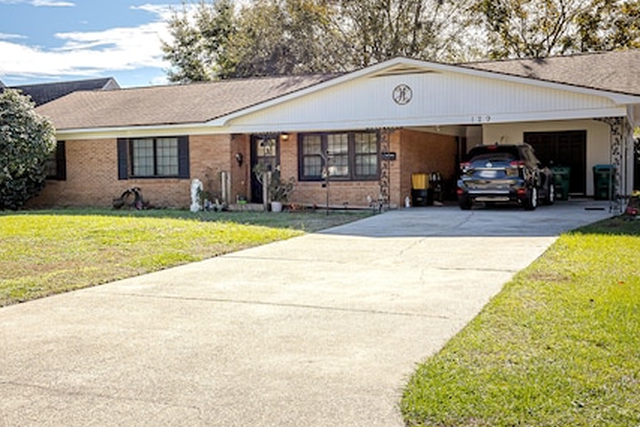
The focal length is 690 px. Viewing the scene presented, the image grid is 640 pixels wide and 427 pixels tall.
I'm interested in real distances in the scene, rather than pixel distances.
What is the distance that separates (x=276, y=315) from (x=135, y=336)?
1.40 metres

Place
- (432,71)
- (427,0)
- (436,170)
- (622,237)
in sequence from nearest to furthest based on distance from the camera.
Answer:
1. (622,237)
2. (432,71)
3. (436,170)
4. (427,0)

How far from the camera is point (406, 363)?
5128 mm

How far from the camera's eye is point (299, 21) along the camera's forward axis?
34618 mm

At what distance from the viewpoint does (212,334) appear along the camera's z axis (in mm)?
5911

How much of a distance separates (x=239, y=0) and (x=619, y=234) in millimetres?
35778

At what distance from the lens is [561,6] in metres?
30.8

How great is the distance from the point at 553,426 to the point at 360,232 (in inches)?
379

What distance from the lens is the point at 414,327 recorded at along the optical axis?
20.2 feet

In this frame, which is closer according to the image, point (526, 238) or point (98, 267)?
point (98, 267)

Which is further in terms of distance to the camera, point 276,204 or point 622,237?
point 276,204

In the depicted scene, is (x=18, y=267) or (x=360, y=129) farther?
(x=360, y=129)

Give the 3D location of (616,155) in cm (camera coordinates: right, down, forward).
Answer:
(790, -159, 1909)

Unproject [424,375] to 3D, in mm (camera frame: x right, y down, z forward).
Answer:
(698, 1086, 4782)

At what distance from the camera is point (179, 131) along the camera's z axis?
2069 centimetres

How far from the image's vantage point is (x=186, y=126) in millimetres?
20263

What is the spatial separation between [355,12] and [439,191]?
16.0 m

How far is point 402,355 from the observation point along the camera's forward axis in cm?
532

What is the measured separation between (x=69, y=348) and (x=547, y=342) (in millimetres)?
3769

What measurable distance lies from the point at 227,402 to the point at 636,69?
17.7 metres

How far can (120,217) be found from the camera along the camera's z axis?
1650 cm

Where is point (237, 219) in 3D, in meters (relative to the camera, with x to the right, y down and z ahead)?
(-1.99, 0.14, 16.50)

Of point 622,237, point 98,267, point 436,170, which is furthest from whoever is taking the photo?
point 436,170
